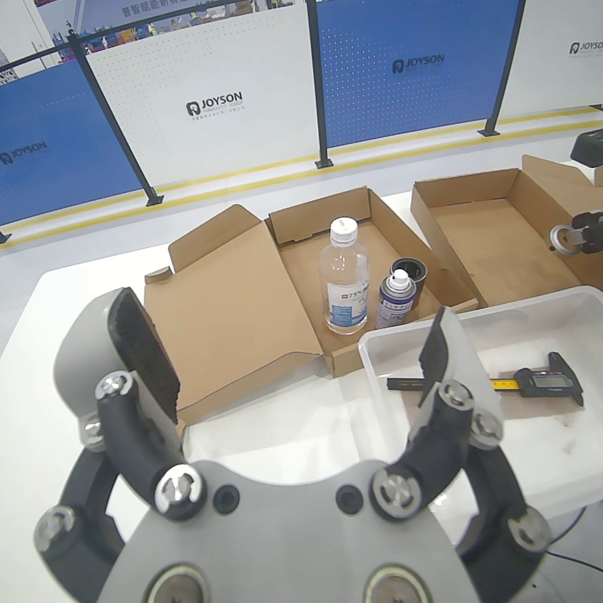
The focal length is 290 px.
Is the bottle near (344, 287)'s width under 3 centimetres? No.
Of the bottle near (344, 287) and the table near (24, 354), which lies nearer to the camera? The bottle sits closer.
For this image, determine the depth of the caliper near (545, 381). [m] It's about 0.345 metres away.
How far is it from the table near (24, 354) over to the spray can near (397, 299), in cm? I get 65.1 centimetres.
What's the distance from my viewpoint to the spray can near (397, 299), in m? I'd say 0.366 metres.
